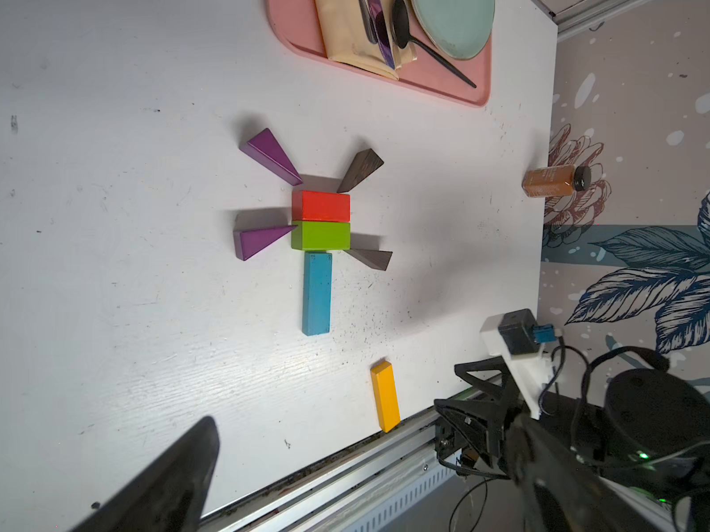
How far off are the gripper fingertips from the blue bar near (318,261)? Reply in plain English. Something like 10.2 in.
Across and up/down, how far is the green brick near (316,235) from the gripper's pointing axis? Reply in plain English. The alignment correction needed for the green brick near (316,235) in the tool frame is 2.0 in left and 1.4 in down.
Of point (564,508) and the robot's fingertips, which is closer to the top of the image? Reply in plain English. The robot's fingertips are closer to the top edge than point (564,508).
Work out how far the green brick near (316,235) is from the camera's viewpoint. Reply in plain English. It's roughly 12.8 in from the lens.
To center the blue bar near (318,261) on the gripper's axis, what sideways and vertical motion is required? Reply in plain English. To line the gripper up with the blue bar near (318,261) in its own frame, it should move 2.0 in left and 2.7 in down.
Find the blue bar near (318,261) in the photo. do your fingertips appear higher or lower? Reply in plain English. In the photo, the fingertips appear lower than the blue bar near (318,261).
